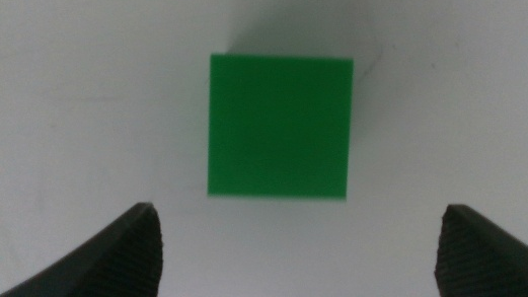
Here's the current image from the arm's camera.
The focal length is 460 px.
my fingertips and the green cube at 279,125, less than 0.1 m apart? Yes.
